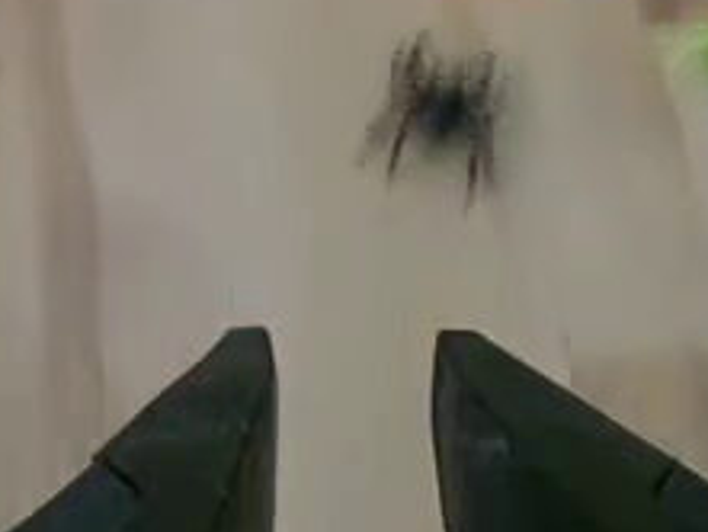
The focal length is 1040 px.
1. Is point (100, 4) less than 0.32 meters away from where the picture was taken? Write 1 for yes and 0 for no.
1
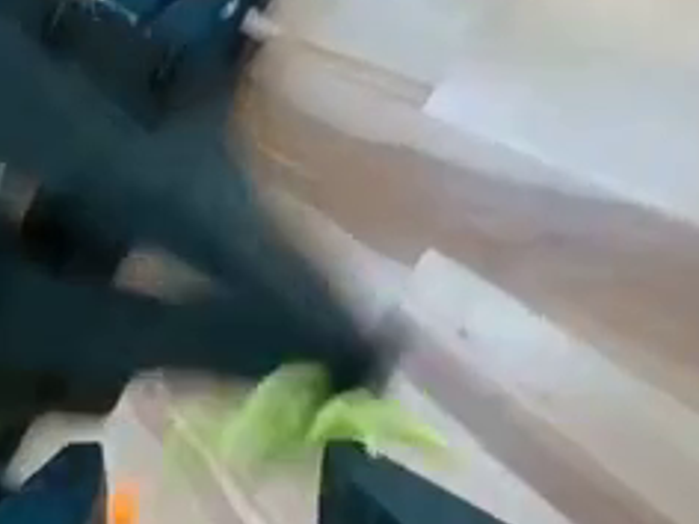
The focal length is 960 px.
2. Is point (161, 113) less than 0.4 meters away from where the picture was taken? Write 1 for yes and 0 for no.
1
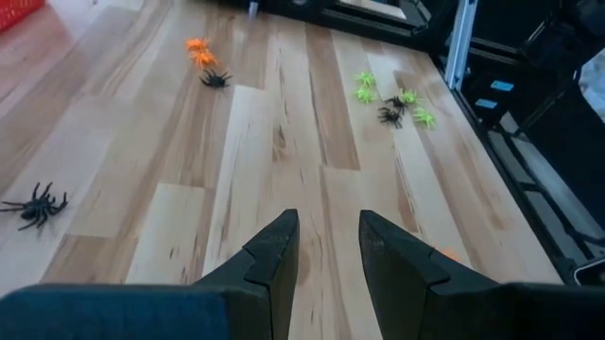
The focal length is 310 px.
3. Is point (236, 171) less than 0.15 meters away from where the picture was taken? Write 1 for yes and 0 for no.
0
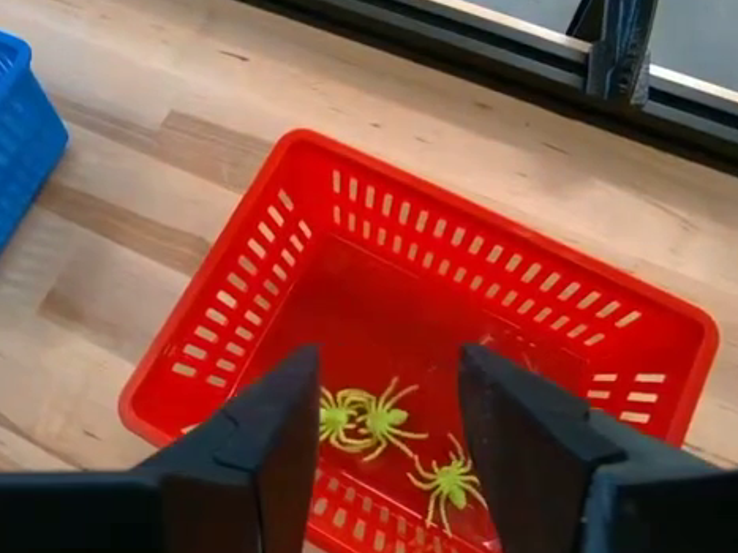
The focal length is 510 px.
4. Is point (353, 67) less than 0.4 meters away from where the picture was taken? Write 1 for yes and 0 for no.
1
